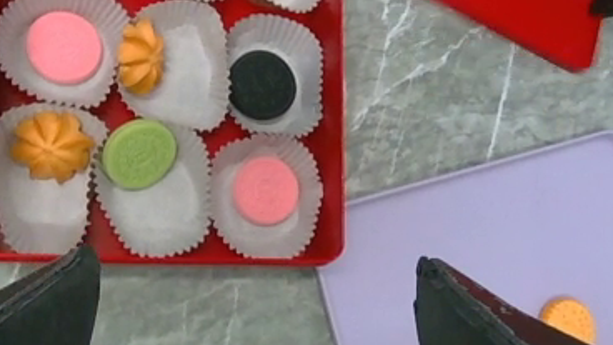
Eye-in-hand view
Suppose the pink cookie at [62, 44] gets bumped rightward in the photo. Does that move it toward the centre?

yes

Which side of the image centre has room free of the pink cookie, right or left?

right

